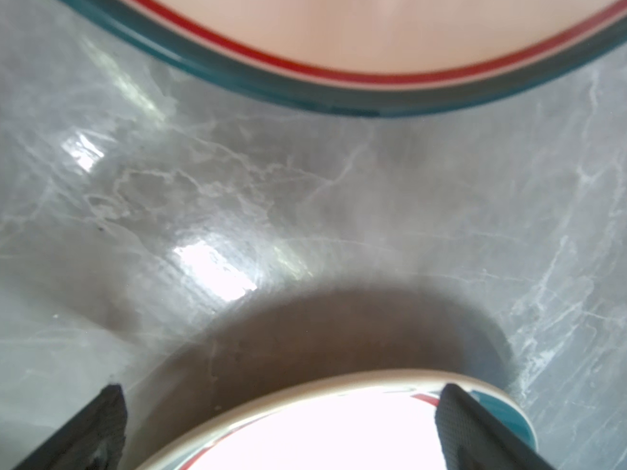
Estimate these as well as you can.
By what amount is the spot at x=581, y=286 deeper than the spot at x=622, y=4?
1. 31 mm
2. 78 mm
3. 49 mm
2

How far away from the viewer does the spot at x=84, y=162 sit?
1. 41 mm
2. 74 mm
2

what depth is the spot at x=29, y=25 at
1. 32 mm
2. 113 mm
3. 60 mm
3

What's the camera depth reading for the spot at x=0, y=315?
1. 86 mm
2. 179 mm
1

